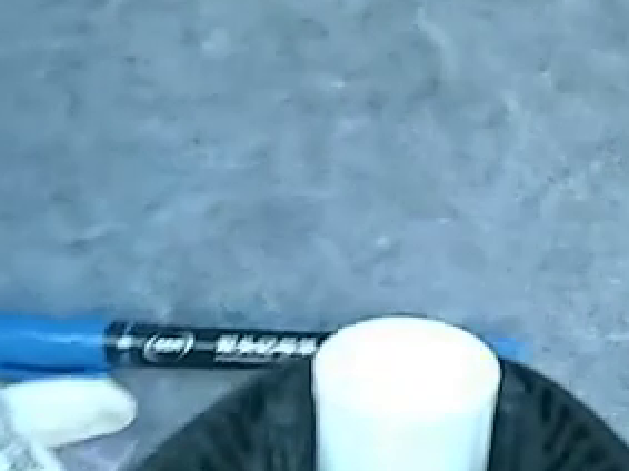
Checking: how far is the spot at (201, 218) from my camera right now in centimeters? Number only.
25.0
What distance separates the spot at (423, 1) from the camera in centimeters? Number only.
22.5
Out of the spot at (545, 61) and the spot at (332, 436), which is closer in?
spot at (332, 436)
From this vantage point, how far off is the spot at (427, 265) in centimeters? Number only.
24.3
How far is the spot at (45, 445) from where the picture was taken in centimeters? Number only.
26.2
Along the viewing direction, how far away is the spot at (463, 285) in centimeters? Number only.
24.3
